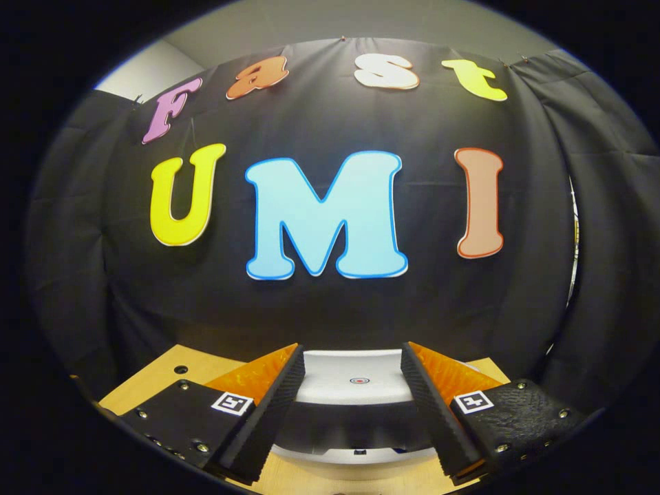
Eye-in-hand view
How far from the camera would you say point (x=234, y=122) is?
A) 81 cm
B) 140 cm
C) 27 cm
D) 47 cm
D
Where along the depth axis is point (x=357, y=132), counting from the camera?
A) 432 cm
B) 93 cm
C) 43 cm
D) 200 cm
C
I want to know how far point (x=374, y=340) is from the camera.
A) 48 cm
B) 79 cm
A
